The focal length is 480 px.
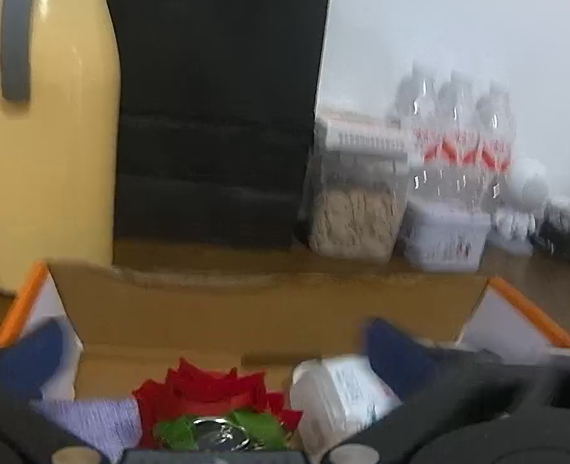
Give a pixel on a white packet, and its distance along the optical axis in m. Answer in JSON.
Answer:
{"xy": [337, 393], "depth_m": 0.229}

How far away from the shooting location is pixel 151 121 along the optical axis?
45.1cm

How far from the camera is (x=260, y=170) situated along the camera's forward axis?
1.589ft

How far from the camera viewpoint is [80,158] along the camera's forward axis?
1.082 ft

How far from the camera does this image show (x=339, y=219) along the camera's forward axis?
510mm

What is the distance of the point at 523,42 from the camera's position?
605 millimetres

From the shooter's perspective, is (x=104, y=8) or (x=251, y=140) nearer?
(x=104, y=8)

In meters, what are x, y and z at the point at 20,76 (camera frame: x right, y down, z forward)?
(-0.170, -0.100, 0.261)

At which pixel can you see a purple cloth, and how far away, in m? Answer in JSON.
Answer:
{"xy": [98, 418], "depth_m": 0.202}

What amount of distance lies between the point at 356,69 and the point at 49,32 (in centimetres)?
39.9

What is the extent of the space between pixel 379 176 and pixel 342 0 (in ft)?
0.766

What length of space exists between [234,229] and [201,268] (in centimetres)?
6.6

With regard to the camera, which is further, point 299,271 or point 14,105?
point 299,271

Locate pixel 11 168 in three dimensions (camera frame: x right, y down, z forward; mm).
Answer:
(-196, -45, 299)

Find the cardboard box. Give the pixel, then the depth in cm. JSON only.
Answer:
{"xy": [271, 293], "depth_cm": 30.4}

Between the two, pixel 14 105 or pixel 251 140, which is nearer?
pixel 14 105

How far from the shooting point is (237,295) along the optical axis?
0.299m

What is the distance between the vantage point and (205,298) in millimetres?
294

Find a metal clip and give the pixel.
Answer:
[221,436]

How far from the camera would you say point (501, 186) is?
634 millimetres
